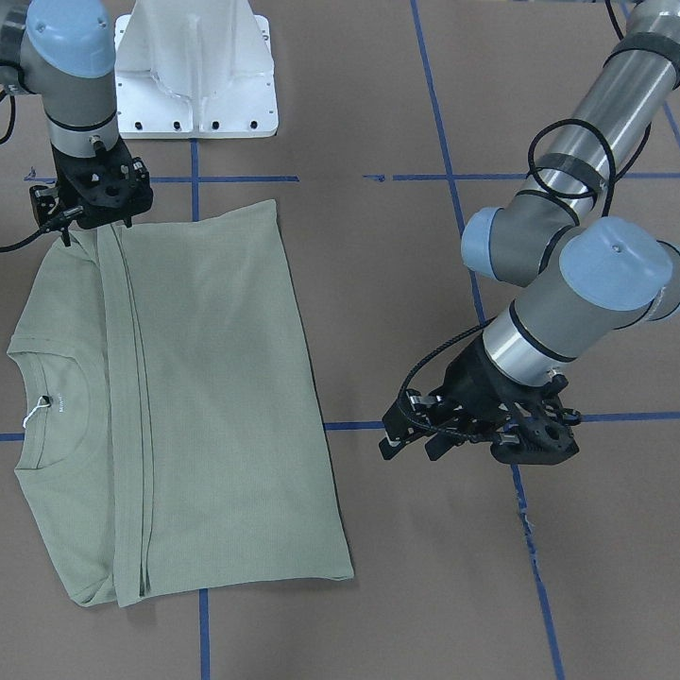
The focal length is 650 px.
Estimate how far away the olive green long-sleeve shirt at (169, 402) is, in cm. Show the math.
True span ≈ 40.2 cm
Edges: (13, 420), (325, 385)
Span in the image = √((325 − 13)² + (420 − 385)²) = 314 px
Distance from the camera = focal length × true span / span in the image = 650 × 40.2 / 314 = 83.2 cm
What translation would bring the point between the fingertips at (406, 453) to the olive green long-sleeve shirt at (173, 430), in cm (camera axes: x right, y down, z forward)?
-27.5, -1.6, 8.1
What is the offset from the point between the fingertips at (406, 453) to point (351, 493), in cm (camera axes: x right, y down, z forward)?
-5.2, 6.0, 6.5
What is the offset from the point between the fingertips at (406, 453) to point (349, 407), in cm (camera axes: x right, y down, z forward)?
-4.6, -4.2, 11.1
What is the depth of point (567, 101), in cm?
110.9
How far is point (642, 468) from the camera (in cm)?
84.2
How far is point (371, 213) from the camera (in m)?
0.984
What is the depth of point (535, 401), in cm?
59.6
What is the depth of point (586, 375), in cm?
88.8
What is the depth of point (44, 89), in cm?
62.6
